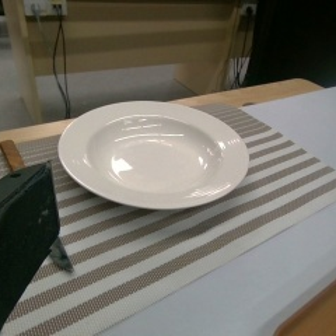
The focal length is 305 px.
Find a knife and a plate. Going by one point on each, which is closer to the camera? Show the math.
Knife: at (10, 153), depth ≈ 34.1 cm
Plate: at (153, 151), depth ≈ 37.7 cm
Compare the depths: 34.1 < 37.7
Closer: knife
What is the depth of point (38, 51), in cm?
136.3
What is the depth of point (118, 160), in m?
0.35
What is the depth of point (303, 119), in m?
0.52
